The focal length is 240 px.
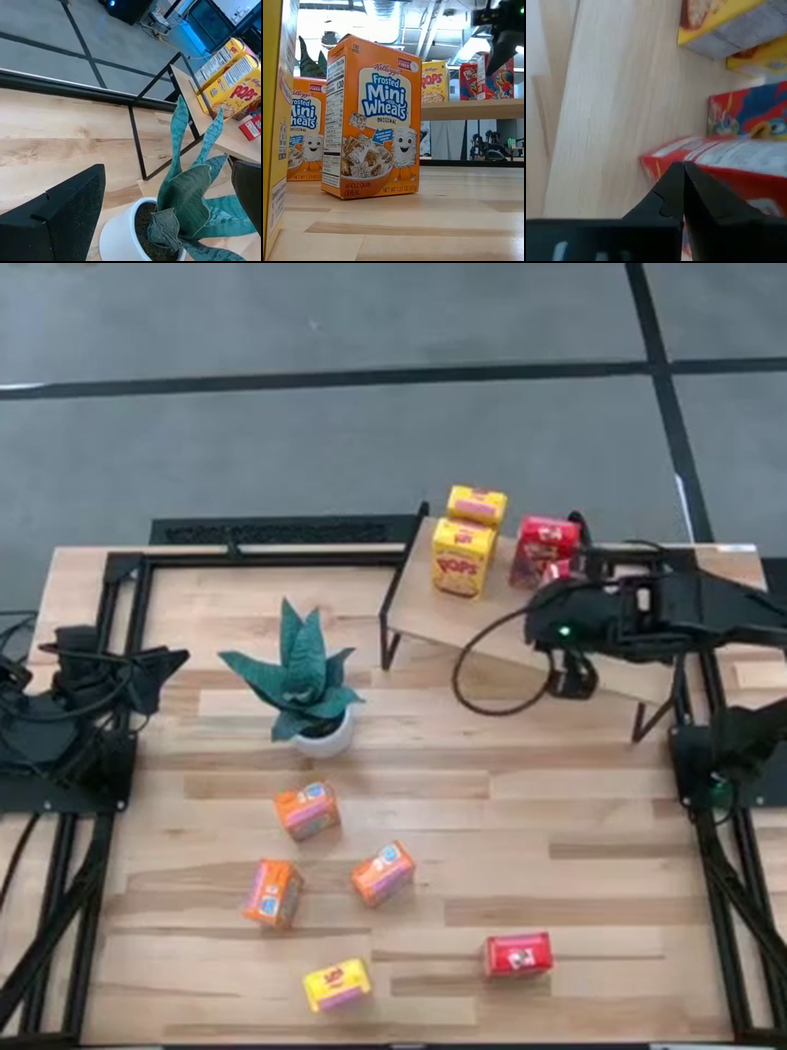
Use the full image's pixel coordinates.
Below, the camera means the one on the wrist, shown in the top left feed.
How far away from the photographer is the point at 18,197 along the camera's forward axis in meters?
0.305

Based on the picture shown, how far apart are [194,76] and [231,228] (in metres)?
0.316

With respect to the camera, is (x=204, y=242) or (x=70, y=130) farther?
(x=204, y=242)

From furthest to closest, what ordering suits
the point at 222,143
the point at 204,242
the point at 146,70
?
the point at 146,70 → the point at 204,242 → the point at 222,143

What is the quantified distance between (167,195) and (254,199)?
0.182 meters

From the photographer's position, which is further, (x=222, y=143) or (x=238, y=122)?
(x=238, y=122)

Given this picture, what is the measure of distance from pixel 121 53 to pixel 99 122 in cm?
194.2

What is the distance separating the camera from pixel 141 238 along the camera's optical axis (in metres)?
0.300

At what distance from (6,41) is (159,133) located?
4.237 ft

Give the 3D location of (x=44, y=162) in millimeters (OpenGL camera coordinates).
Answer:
(-127, -47, -358)

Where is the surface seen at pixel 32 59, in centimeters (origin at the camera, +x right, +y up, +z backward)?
(-60.3, 44.4, -149.8)

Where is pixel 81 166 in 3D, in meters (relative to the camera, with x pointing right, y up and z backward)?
(-0.081, -0.060, -0.398)

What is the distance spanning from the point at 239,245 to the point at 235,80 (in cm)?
41.5

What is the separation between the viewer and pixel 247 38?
313.8 centimetres

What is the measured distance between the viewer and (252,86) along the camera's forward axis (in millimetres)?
423

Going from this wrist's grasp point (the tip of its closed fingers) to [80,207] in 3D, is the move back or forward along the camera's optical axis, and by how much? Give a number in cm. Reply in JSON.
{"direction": "back", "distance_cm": 2.8}

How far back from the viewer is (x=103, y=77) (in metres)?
1.836

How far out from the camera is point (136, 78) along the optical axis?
7.166 feet

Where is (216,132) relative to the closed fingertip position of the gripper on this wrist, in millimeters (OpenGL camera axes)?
(80, 18, -152)

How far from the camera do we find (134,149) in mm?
503

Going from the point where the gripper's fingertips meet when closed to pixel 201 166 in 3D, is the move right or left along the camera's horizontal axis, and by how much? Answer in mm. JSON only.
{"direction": "right", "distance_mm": 34}

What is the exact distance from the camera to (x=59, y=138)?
1.311ft

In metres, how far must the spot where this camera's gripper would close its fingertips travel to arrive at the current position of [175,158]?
0.153

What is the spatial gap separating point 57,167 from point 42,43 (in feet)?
4.983

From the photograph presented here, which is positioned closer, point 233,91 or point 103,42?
point 233,91

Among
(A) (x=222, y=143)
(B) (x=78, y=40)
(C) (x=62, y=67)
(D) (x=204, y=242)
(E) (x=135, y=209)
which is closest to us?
(E) (x=135, y=209)

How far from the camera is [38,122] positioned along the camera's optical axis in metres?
0.390
